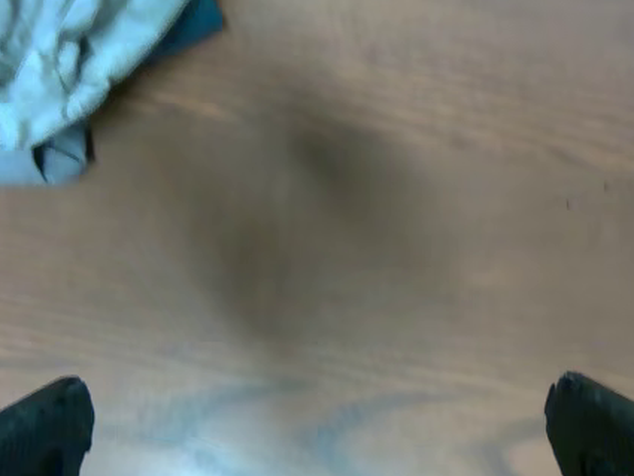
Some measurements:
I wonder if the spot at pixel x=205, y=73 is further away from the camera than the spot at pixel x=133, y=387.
Yes.
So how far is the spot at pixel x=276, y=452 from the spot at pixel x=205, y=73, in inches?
approx 10.9 inches
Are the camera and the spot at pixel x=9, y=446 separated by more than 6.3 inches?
No.
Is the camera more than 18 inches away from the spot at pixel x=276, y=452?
No.
